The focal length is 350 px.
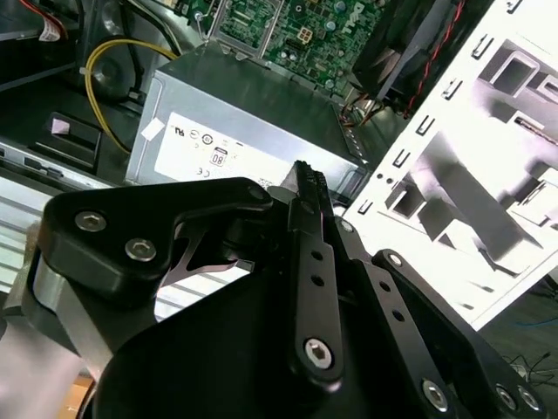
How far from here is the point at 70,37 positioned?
29.7cm

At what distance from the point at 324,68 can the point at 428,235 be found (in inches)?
8.68

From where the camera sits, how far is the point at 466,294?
48.9cm

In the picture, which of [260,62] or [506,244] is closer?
[506,244]

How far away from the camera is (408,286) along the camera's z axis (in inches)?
4.24

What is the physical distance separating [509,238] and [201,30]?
12.47 inches

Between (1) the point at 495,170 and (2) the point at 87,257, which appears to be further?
(1) the point at 495,170

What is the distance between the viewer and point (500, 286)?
0.480 m

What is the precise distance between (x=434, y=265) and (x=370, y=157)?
292 mm

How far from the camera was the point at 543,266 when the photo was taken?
0.458m

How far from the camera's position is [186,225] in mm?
93

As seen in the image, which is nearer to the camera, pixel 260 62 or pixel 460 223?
pixel 260 62

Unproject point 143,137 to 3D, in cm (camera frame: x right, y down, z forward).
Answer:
(-8.3, -4.3, 21.3)

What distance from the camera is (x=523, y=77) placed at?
294 mm

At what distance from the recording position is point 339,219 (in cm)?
13.0

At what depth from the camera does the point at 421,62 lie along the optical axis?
0.605 ft

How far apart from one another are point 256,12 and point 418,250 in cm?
33.9

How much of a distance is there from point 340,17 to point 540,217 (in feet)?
1.059

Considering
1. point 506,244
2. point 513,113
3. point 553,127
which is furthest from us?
point 553,127

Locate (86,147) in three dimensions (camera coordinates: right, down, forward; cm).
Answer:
(-12.4, -3.9, 22.2)

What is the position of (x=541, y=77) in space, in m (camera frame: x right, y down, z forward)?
(0.239, -0.118, 0.309)

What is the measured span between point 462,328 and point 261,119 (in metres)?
0.153

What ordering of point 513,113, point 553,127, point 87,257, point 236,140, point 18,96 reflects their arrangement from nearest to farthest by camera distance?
point 87,257
point 236,140
point 18,96
point 513,113
point 553,127
